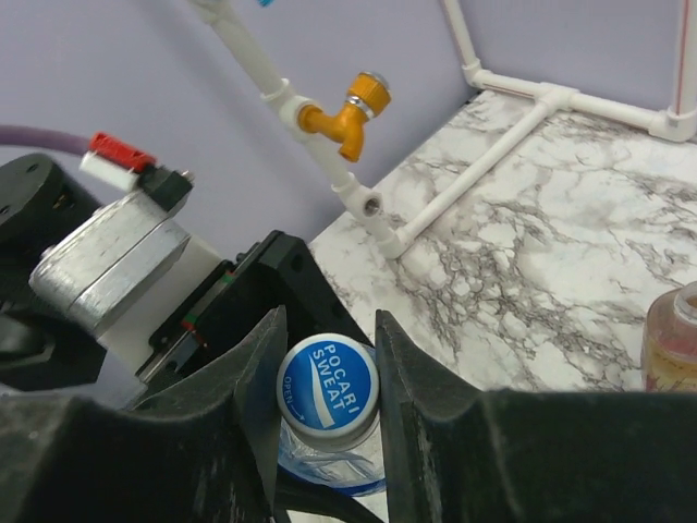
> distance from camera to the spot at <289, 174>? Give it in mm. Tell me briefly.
From where the picture was taken, the spot at <289, 174> is about 743 millimeters away.
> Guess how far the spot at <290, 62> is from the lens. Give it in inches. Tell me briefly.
In camera coordinates, the spot at <290, 62> has a depth of 25.5 inches.
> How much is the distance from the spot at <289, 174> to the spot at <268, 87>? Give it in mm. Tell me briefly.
The spot at <289, 174> and the spot at <268, 87> are 307 millimeters apart.
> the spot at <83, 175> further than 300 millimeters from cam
yes
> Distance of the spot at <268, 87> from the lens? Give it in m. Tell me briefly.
The depth of the spot at <268, 87> is 0.438 meters.
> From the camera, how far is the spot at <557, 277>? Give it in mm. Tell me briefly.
The depth of the spot at <557, 277> is 535 millimeters.
